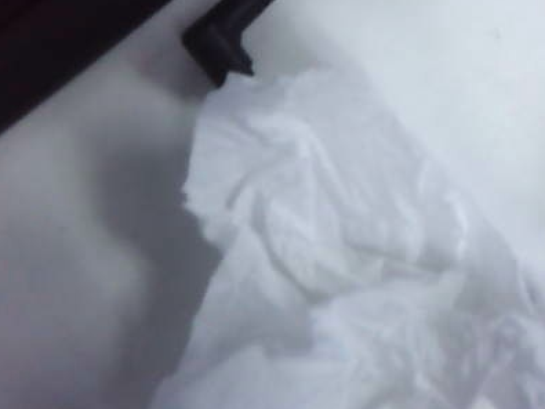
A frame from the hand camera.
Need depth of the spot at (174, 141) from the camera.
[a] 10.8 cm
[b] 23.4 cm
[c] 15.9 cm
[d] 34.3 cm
[c]
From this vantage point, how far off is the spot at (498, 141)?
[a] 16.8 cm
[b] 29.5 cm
[a]
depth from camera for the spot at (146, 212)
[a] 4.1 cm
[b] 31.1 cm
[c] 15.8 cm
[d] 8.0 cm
[c]
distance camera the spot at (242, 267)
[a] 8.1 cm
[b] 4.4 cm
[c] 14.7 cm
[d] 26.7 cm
[c]
